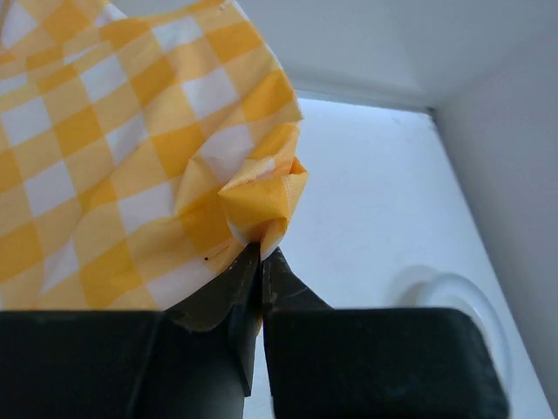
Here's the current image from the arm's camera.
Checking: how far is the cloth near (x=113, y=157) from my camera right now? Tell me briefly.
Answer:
It's 8.3 inches away.
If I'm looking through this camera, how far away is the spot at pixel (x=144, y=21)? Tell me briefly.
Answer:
Roughly 8.8 inches.
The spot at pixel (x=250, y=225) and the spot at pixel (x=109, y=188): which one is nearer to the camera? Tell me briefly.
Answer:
I'd say the spot at pixel (x=250, y=225).
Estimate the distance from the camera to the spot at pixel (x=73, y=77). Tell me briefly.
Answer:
Around 8.8 inches.
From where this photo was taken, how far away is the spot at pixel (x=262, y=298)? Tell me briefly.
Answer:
Roughly 3.4 inches from the viewpoint.
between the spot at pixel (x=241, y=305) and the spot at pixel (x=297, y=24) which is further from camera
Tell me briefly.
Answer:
That's the spot at pixel (x=297, y=24).
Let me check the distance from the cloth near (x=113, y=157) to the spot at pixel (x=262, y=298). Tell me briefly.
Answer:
Just about 6.6 inches.
